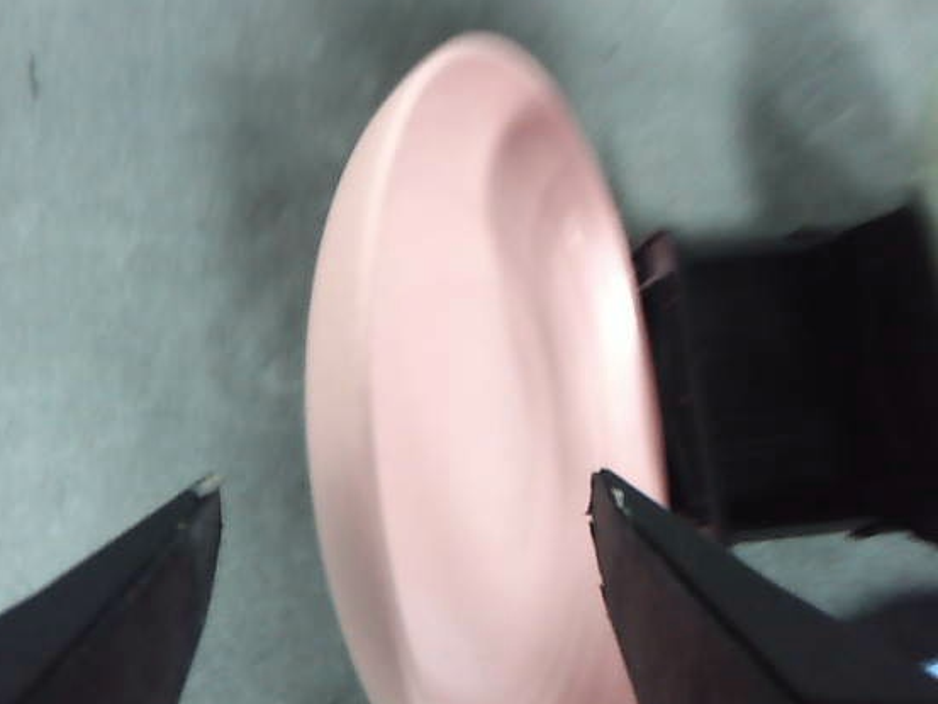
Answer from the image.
The estimated depth of the pink plate @ <480, 370> from the camera is 24.5 centimetres.
Relative to the jaws, the side-to-side position of the pink plate @ <480, 370> is 2.2 centimetres right.
